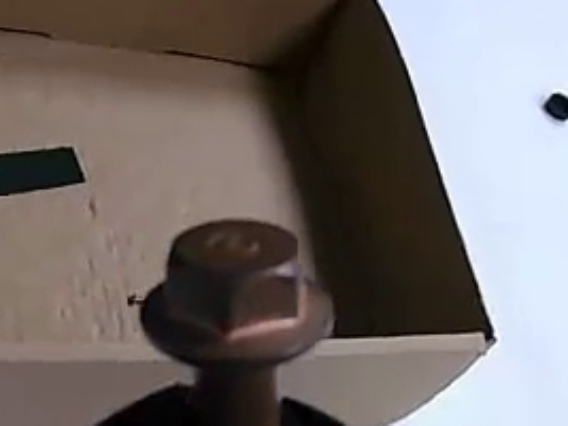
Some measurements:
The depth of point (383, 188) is 40.4 centimeters.
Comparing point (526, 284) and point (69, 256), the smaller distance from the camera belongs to point (69, 256).
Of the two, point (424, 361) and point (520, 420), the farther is point (520, 420).
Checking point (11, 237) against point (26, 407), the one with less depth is point (26, 407).
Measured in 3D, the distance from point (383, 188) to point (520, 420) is 11.2 centimeters.
